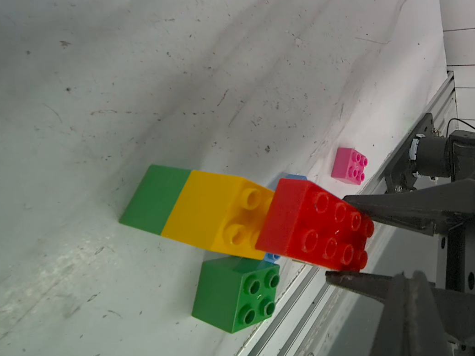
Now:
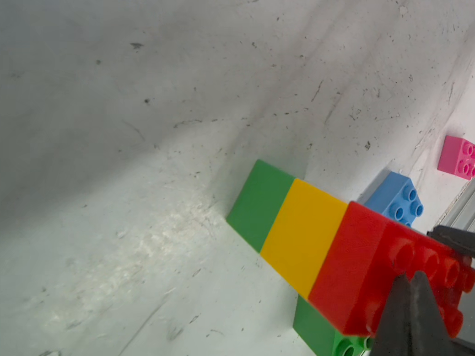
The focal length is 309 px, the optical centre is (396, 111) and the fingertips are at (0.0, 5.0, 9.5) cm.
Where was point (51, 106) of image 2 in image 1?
out of view
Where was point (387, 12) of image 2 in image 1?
[284, 41]
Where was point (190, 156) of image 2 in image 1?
[103, 141]
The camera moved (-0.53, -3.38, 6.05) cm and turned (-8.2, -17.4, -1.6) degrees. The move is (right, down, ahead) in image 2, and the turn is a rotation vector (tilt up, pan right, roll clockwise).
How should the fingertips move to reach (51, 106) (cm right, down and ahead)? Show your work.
In image 1: out of view, so can't triangulate
Estimated depth ≈ 10.5 cm
Right of the camera = (x - centre x) * depth / focal length = (51 - 396) * 10.5 / 309 = -11.7 cm
Down from the camera = (y - centre y) * depth / focal length = (106 - 111) * 10.5 / 309 = -0.2 cm
From the fingertips = (right, down, depth) - fingertips = (-11.7, -0.2, 10.5) - (0.0, 5.0, 9.5) = (-11.7, -5.2, 1.0) cm
Between the fingers? no
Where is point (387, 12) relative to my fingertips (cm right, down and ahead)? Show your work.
In image 1: (284, 41)
Lens distortion: small
Without the rotation = (284, 41) rotated by (8.2, 17.4, 1.6) degrees = (383, -4)
Parallax in y = -4 - 12 = -16 px
Pixels from centre = -4 - 111 = -115 px
Depth = (focal length * move down - pixels from centre * move ahead) / parallax = (309 * (-3.38) - (-115) * 6.05) / (-16) = (-1044.42 - (-695.75)) / (-16) = -348.67 / (-16) = 21.8 cm
Right of the camera ≈ -0.6 cm
Down from the camera ≈ -6.6 cm
From the fingertips = (right, down, depth) - fingertips = (-0.6, -6.6, 21.8) - (0.0, 5.0, 9.5) = (-0.6, -11.6, 12.3) cm
Between the fingers? no
